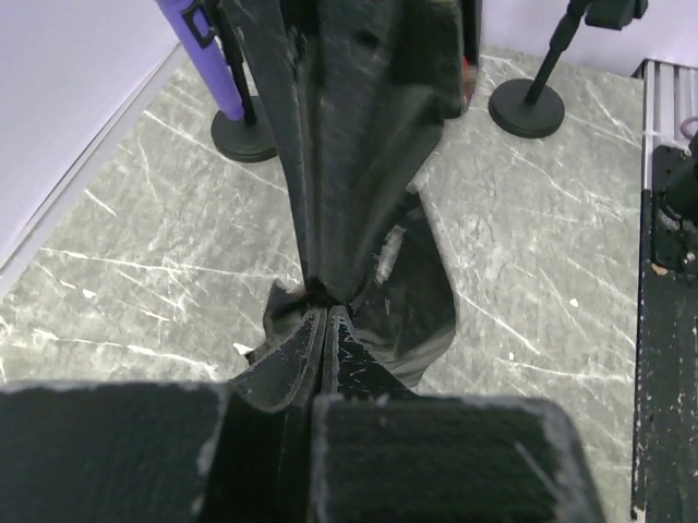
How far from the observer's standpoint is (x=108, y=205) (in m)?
0.548

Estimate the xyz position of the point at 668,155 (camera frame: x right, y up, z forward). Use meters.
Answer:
(0.452, 0.154, 0.595)

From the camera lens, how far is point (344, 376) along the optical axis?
8.5cm

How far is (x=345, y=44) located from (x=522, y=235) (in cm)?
48.5

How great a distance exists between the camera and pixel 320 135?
123 millimetres

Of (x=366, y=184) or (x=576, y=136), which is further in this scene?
(x=576, y=136)

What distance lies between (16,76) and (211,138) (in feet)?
0.733

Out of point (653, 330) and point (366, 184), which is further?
point (653, 330)

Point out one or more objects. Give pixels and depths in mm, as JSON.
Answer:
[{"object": "trash bag", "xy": [360, 163], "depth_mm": 124}, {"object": "desk", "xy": [131, 240], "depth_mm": 527}]

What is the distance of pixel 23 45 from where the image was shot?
0.482m

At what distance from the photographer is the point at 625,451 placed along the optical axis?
42.8cm

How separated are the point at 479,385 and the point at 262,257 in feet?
0.943

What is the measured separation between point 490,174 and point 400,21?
0.511 m

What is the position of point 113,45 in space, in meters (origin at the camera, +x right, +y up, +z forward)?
(-0.333, 0.312, 0.601)

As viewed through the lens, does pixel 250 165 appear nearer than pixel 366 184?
No

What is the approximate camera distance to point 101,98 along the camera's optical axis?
612 millimetres

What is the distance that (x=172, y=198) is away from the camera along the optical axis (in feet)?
1.819

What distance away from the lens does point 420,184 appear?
1.871 feet
